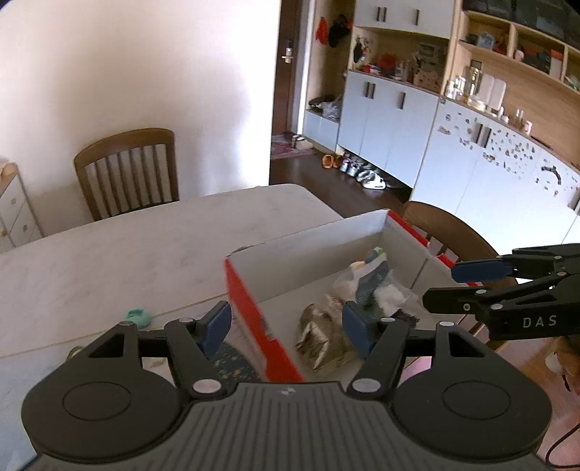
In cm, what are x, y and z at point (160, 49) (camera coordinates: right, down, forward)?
(-51.7, -78.1, 81.0)

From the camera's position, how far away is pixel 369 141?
7.319 ft

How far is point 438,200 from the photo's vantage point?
180.8 cm

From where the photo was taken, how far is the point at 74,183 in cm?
92.8

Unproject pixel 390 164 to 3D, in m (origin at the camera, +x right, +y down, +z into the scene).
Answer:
(0.874, -0.648, 2.116)

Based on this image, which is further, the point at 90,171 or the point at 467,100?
the point at 467,100

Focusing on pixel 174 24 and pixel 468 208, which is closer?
pixel 174 24

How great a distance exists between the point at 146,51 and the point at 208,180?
0.728 m

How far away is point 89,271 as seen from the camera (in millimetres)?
399

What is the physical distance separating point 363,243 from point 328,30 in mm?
2982

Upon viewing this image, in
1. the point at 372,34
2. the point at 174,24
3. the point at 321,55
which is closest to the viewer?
the point at 174,24

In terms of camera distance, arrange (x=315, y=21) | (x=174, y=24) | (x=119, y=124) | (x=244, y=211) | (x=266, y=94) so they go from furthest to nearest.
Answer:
(x=315, y=21) > (x=266, y=94) > (x=119, y=124) > (x=174, y=24) > (x=244, y=211)

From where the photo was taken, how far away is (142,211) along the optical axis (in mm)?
545

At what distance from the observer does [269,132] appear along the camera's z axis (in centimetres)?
133.5

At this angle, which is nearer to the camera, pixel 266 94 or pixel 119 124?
pixel 119 124

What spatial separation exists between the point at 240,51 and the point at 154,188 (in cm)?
73.7

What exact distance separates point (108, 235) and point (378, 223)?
52.6 cm

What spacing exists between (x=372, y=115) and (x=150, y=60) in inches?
73.19

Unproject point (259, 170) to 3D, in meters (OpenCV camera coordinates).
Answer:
(-0.155, -0.389, 1.453)

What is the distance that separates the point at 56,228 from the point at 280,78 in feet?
8.723

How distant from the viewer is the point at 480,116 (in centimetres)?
128.3

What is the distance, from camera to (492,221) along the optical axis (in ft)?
4.771

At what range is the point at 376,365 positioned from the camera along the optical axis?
0.066m
